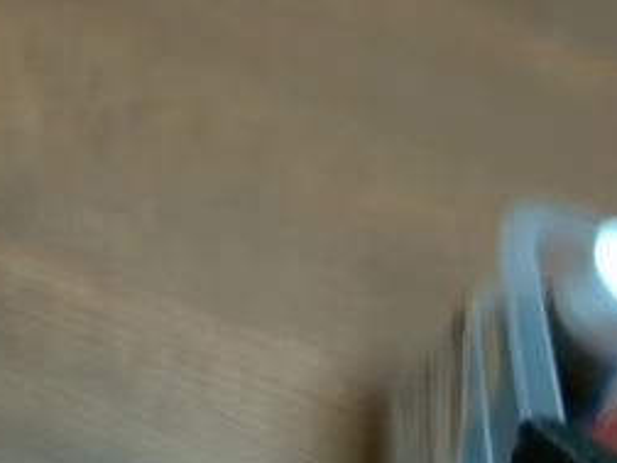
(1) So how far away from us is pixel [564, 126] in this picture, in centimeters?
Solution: 54.2 cm
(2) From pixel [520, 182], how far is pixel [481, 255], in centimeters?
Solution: 7.9 cm
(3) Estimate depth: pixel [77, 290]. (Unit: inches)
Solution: 11.6 in
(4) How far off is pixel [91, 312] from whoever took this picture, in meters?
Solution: 0.292 m
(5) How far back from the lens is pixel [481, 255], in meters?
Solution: 0.418 m
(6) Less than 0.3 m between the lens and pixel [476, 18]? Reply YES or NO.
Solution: NO
